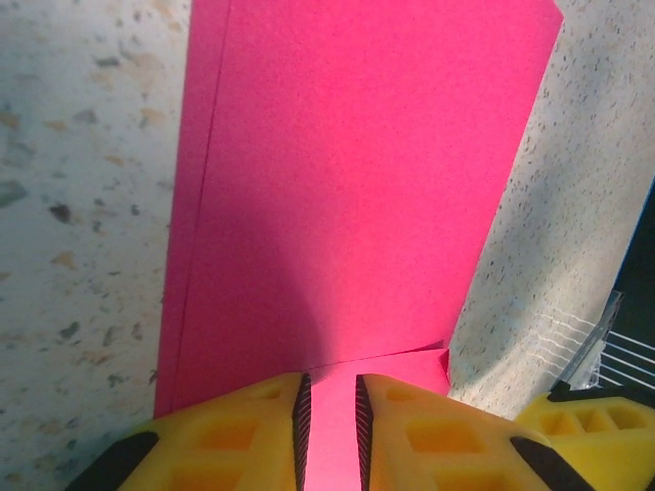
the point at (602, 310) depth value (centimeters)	45
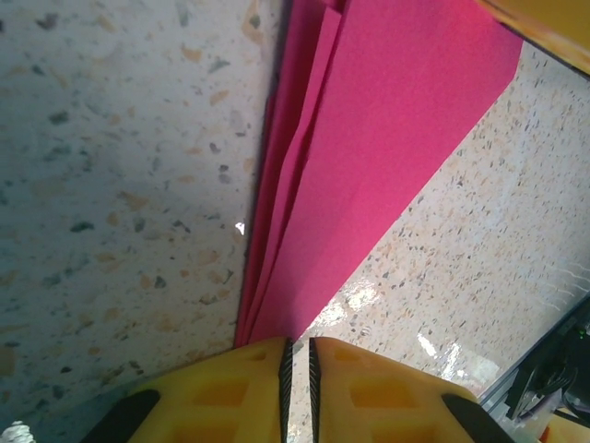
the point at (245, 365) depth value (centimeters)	7
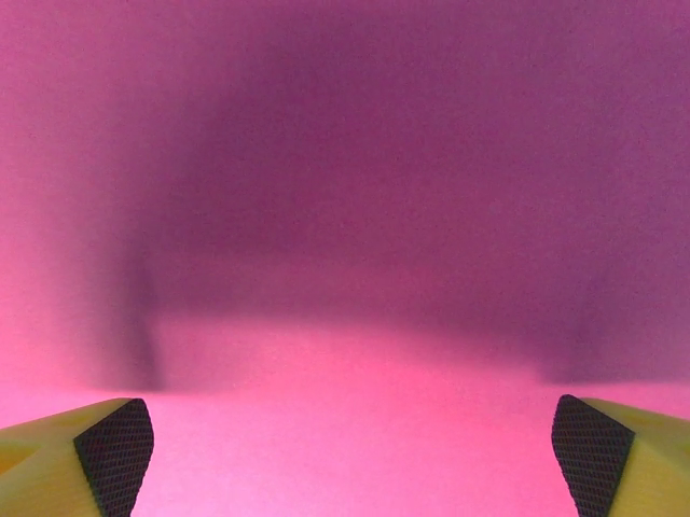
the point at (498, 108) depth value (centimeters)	8
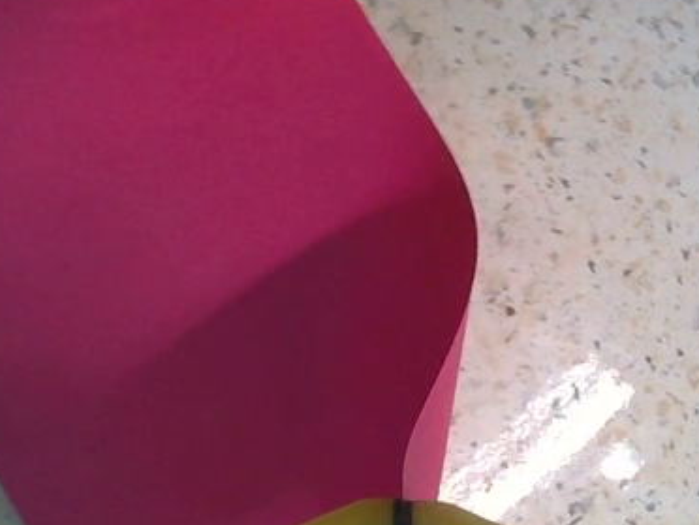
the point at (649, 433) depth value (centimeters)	16
